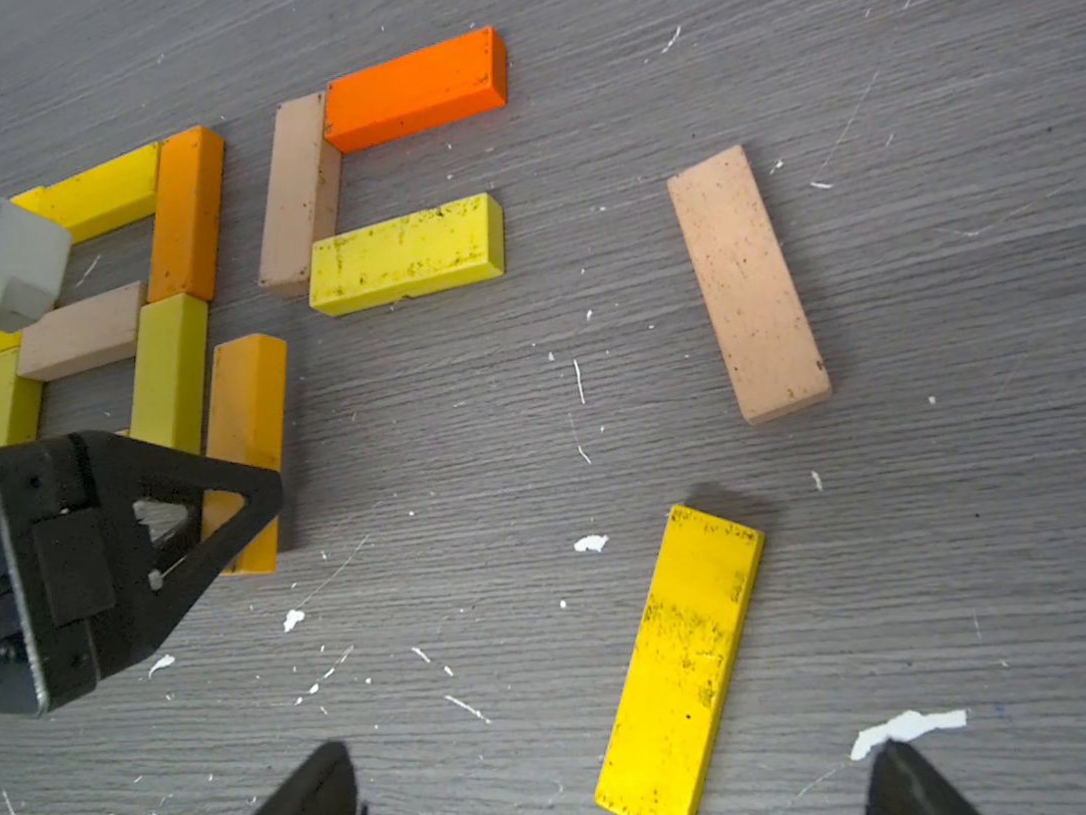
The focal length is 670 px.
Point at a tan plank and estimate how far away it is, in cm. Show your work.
Location: (770, 352)
Edge pixels: (699, 165), (791, 411)
Apparent size = √((791 − 699)² + (411 − 165)²) = 263 px
True size ≈ 9.0 cm
Depth = focal length × true size ÷ apparent size = 670 × 9.0 ÷ 263 = 22.9 cm
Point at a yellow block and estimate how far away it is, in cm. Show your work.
Location: (670, 699)
Edge pixels: (630, 662), (725, 688)
Apparent size = √((725 − 630)² + (688 − 662)²) = 98 px
True size ≈ 3.1 cm
Depth = focal length × true size ÷ apparent size = 670 × 3.1 ÷ 98 = 21.2 cm
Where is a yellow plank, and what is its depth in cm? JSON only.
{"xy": [169, 369], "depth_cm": 32.2}
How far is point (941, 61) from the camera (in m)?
0.233
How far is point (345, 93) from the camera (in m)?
0.320
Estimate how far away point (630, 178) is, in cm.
26.9
